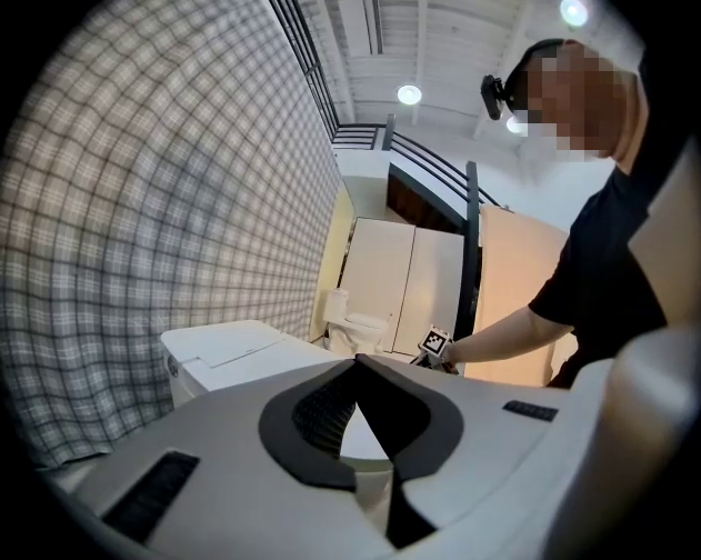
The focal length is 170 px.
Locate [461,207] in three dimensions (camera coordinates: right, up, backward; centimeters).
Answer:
(177.9, 116.7, -226.8)

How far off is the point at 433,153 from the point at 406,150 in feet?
1.633

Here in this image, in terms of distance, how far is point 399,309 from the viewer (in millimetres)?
2091

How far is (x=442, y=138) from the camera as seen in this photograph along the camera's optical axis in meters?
3.276

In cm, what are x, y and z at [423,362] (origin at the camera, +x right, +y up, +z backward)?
(21.1, -24.1, -43.5)

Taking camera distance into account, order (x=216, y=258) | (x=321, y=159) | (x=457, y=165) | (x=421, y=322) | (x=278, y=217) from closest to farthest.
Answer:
(x=216, y=258) → (x=278, y=217) → (x=321, y=159) → (x=421, y=322) → (x=457, y=165)

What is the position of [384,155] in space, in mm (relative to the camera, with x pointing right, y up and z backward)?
(576, 2111, -2405)

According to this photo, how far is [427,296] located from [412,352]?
75.4cm

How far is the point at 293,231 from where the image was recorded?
1.005m

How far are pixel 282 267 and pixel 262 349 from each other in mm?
631

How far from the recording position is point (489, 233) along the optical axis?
132.7 cm

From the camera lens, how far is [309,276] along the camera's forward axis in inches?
54.01

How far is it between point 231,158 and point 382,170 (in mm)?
2509

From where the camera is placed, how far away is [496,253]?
1305 millimetres

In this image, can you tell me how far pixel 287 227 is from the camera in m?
0.931

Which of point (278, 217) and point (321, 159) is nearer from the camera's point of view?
point (278, 217)

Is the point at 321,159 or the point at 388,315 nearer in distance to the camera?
the point at 321,159

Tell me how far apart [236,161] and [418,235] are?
2225 mm

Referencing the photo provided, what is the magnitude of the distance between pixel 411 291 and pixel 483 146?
4.865 meters

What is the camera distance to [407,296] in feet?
6.907

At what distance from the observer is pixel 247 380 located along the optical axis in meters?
0.289

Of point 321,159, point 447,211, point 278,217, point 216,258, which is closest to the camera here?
point 216,258

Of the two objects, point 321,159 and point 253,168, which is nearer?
point 253,168
